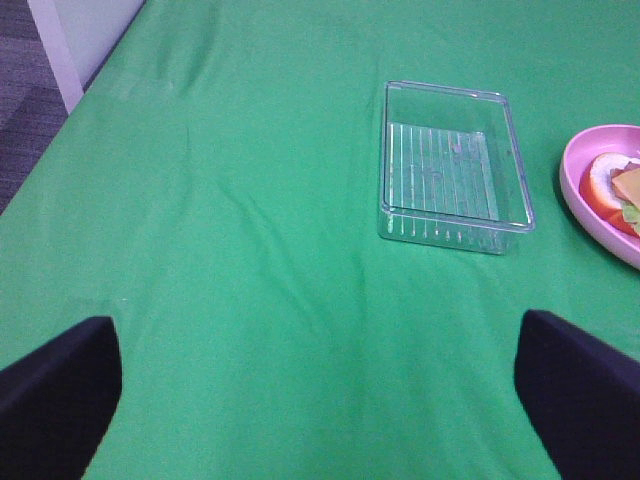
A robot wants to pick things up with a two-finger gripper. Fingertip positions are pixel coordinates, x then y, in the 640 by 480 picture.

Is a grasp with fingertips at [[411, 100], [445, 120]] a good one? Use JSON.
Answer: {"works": false, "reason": "slips"}

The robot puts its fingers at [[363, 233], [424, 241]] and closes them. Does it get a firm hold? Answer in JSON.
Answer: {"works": false, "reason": "finger_hits_object"}

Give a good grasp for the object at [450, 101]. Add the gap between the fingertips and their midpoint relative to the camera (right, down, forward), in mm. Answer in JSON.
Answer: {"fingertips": [[367, 162], [397, 166]], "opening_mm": 32, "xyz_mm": [67, -56, 512]}

